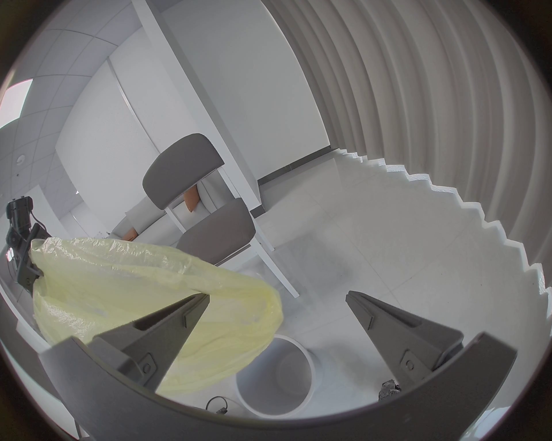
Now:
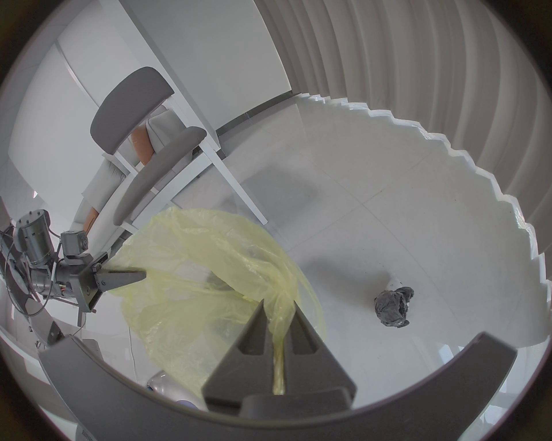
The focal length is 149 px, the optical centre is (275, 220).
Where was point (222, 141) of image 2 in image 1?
[262, 191]
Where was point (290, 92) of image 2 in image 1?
[329, 147]
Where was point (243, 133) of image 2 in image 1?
[283, 188]
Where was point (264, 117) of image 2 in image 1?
[304, 172]
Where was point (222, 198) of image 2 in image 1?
[259, 258]
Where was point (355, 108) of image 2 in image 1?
[392, 170]
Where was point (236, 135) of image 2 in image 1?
[276, 189]
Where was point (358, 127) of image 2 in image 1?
[395, 195]
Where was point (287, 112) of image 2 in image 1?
[326, 171]
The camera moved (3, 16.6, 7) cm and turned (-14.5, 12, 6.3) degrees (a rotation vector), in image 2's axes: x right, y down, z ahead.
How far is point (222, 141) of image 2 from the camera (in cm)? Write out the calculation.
Same point in image 1: (262, 191)
Lens distortion: too large to triangulate
Depth ≈ 153.3 cm
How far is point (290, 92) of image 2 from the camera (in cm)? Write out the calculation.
Same point in image 1: (329, 147)
Lens distortion: too large to triangulate
Depth ≈ 159.2 cm
